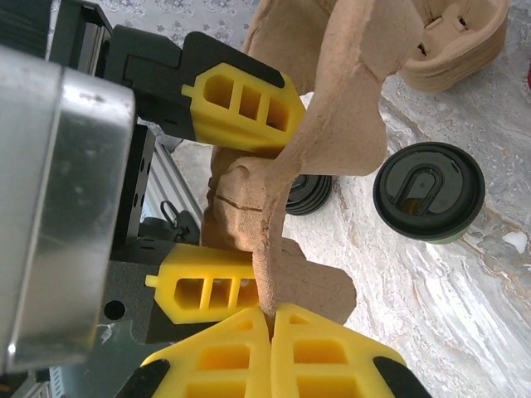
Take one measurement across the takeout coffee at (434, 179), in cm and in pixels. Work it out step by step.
Actual size: about 8.8 cm
Edge pixels: (406, 236), (452, 145)
Size in pixels = sqrt((452 - 406)^2 + (236 - 145)^2) = 102 px
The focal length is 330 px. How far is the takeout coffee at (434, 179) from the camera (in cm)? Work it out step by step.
Depth = focal length * actual size / size in pixels = 330 * 8.8 / 102 = 28.5 cm
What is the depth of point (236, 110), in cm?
11.2
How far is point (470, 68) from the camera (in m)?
0.35
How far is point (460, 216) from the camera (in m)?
0.26
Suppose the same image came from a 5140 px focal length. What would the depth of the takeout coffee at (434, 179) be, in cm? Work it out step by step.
Depth = focal length * actual size / size in pixels = 5140 * 8.8 / 102 = 443.5 cm
